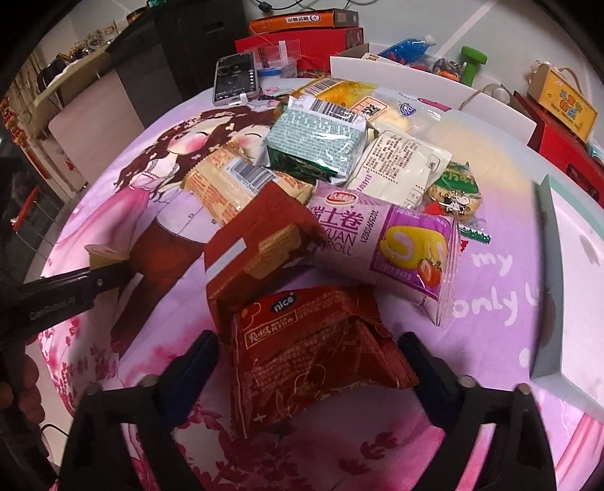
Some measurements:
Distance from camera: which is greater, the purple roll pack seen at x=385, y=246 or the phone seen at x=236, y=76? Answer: The phone, it's more distant.
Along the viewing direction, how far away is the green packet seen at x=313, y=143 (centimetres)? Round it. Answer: It's 14 centimeters away.
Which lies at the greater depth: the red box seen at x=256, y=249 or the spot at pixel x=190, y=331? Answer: The spot at pixel x=190, y=331 lies farther out.
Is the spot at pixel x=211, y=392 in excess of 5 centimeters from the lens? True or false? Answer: True.
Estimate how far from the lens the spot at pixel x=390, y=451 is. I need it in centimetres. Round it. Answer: Roughly 8 centimeters from the viewpoint.
